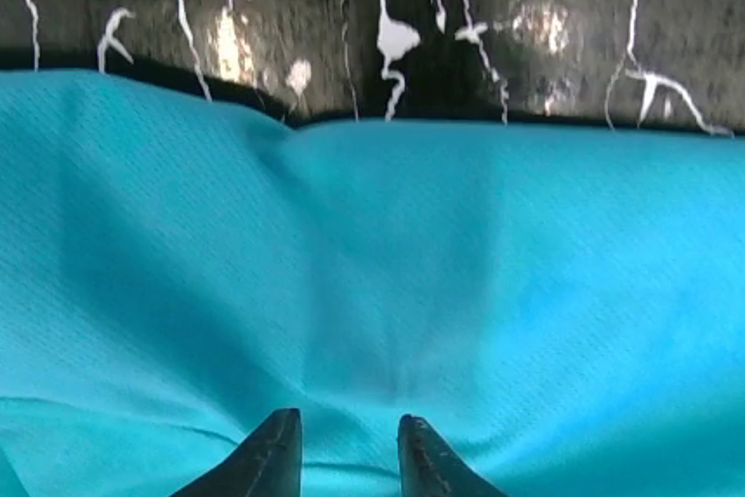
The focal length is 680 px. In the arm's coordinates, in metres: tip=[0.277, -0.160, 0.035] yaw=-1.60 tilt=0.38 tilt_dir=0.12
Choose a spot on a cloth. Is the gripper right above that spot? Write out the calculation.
Cloth: at (652, 329)
Going straight down, the gripper lands at: (355, 391)
Error right in the picture: about 0.067 m
Error up in the picture: about 0.019 m
Picture right, in the arm's axes = (cos(yaw), sin(yaw)) = (cos(-1.60), sin(-1.60)) = (-0.029, -1.000)
Picture up, in the arm's axes = (-sin(yaw), cos(yaw)) = (1.000, -0.029)
Move = error right * picture right + error up * picture up = 0.067 * (-0.029, -1.000) + 0.019 * (1.000, -0.029) = (0.017, -0.068) m
Target = tip + move = (0.277, -0.160) + (0.017, -0.068) = (0.294, -0.228) m
Length of the move = sqrt(0.017^2 + (-0.068)^2) = 0.070 m
Lined up (within 0.02 m)? 0.070 >= 0.02, so no
